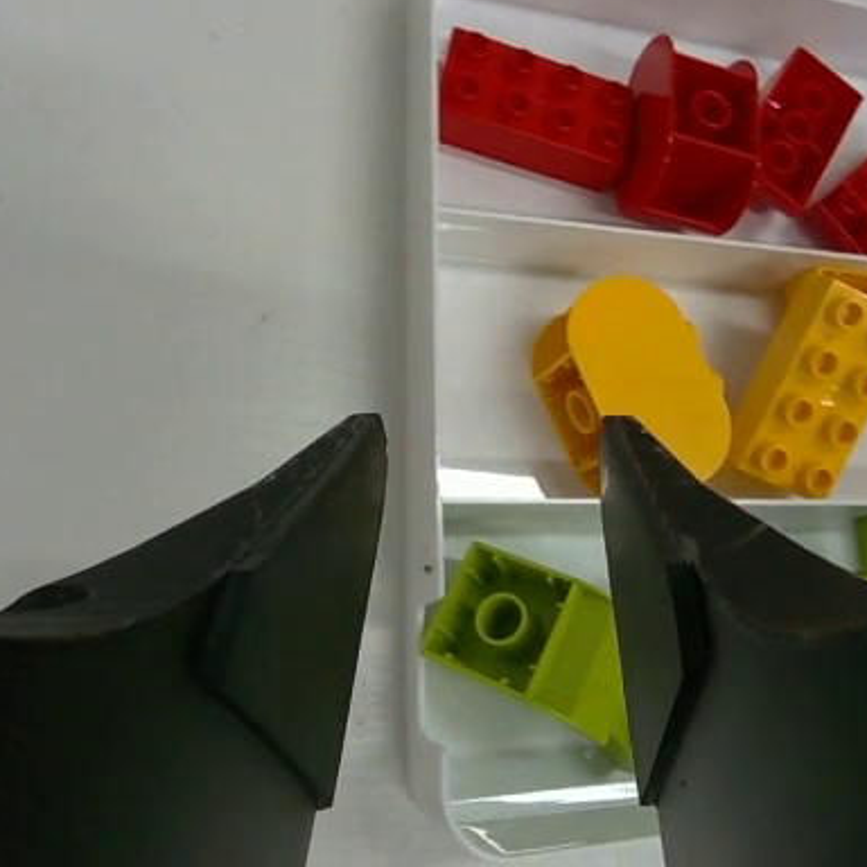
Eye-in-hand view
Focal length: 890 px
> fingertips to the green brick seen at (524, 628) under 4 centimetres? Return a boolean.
false
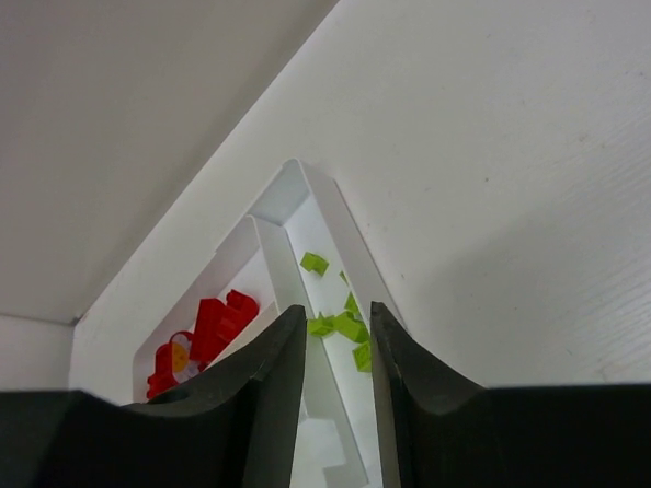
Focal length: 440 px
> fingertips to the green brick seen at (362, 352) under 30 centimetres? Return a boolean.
true
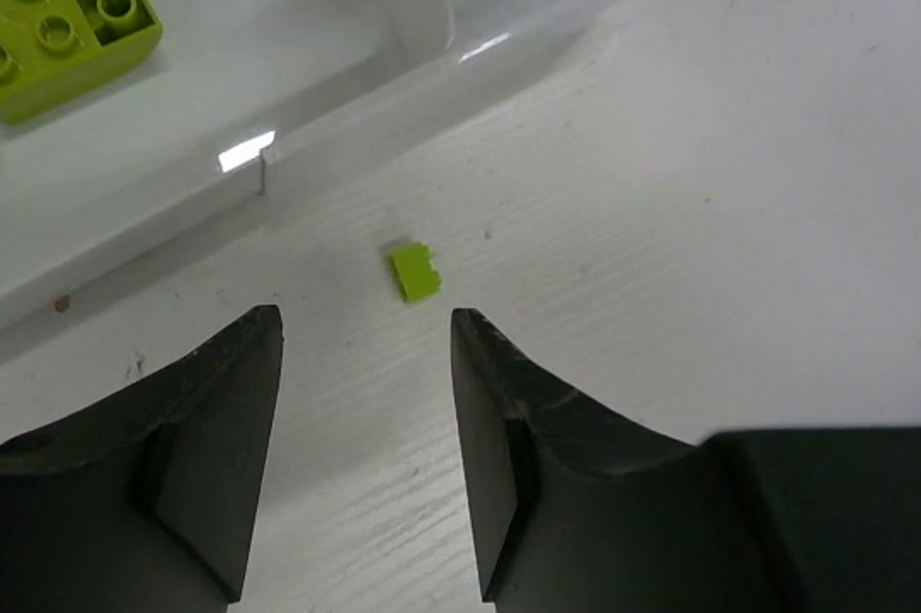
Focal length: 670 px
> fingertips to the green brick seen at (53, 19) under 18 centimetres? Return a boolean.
true
